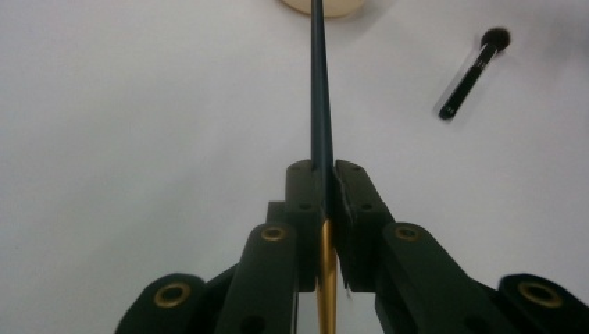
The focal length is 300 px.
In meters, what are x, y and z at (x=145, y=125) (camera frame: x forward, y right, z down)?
(0.187, -0.093, -0.026)

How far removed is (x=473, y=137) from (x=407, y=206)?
0.096 meters

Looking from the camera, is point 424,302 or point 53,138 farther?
point 53,138

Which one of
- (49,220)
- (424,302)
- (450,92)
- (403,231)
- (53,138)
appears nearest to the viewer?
(424,302)

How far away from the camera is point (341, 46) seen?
263 millimetres

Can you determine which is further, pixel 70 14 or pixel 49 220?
pixel 70 14

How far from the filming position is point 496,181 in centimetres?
22.4

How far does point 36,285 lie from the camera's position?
5.38 inches

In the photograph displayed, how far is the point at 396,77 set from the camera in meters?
0.258

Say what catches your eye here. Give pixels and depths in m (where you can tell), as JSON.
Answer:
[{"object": "thin dark brush", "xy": [320, 84]}, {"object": "black makeup brush", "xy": [474, 71], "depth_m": 0.268}]

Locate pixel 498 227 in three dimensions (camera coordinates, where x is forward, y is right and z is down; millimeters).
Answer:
(204, 139, 41)

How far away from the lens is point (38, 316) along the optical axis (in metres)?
0.131

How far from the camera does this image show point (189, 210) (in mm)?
167

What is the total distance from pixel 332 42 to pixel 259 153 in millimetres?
135

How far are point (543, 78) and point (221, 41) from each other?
31.8 centimetres

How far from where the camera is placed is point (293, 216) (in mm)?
75

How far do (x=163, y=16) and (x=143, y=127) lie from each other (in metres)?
0.108

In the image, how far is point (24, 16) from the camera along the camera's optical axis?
209 mm
